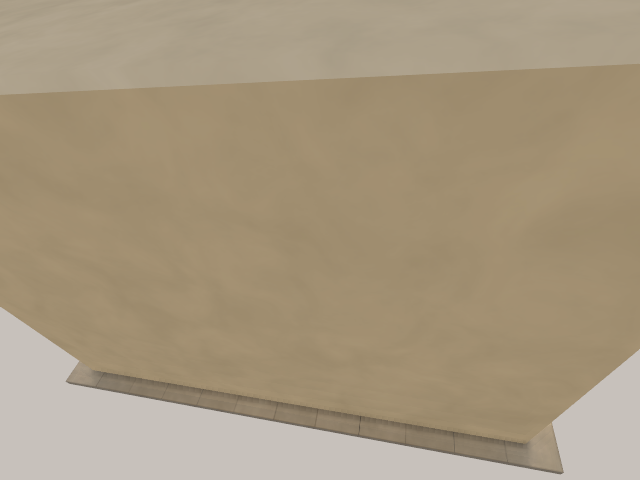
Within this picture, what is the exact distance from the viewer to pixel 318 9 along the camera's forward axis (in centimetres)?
93.2

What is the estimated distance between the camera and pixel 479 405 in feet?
5.948

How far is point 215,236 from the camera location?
1.186 m

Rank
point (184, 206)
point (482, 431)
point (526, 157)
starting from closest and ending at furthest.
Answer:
point (526, 157)
point (184, 206)
point (482, 431)

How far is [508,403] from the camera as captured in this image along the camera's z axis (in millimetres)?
1724

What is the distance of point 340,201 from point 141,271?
39.30 inches

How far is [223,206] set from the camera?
1.066m

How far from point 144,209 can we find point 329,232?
0.635 meters

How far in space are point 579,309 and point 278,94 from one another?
3.701ft

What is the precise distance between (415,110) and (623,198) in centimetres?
53.0

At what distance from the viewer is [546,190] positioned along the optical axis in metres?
0.808

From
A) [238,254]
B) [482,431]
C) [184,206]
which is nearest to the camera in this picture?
[184,206]

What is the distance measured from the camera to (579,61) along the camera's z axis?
0.609 meters

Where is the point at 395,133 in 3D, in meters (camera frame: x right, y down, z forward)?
(0.172, -0.243, 0.777)

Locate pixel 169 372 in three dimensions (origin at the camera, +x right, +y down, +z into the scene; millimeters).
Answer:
(-1085, 955, 2457)

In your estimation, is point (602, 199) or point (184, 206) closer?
point (602, 199)

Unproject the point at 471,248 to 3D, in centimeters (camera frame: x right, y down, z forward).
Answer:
(44.1, 2.5, 99.2)

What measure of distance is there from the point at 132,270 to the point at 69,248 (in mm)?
268

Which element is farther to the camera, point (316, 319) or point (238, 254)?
point (316, 319)

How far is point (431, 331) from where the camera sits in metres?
1.366

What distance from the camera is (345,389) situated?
6.639ft

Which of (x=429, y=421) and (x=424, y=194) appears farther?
(x=429, y=421)

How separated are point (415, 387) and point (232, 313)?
1.035 m
